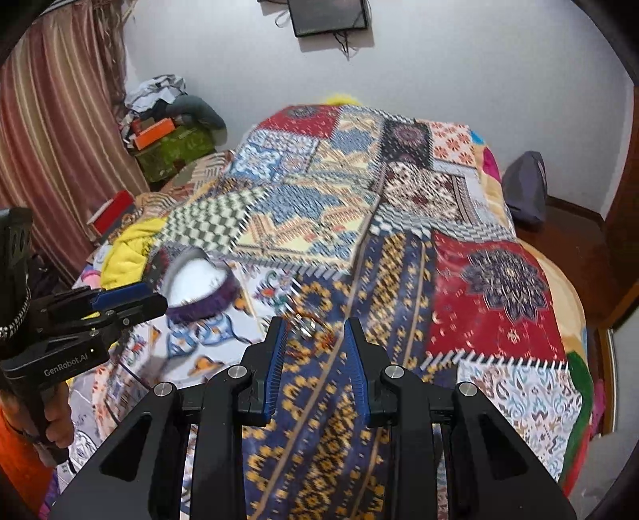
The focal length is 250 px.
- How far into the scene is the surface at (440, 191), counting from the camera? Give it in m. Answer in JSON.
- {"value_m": 0.489}
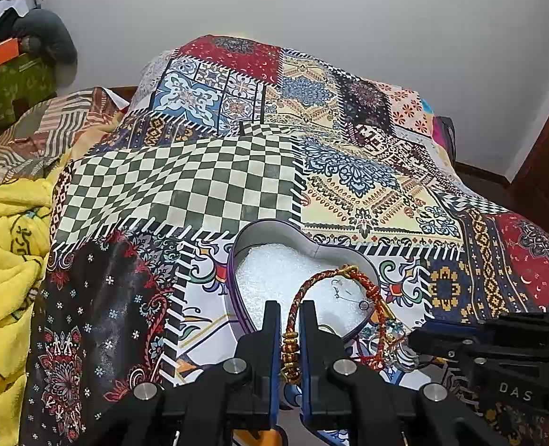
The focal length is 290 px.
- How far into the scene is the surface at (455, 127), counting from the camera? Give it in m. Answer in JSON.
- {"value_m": 1.498}
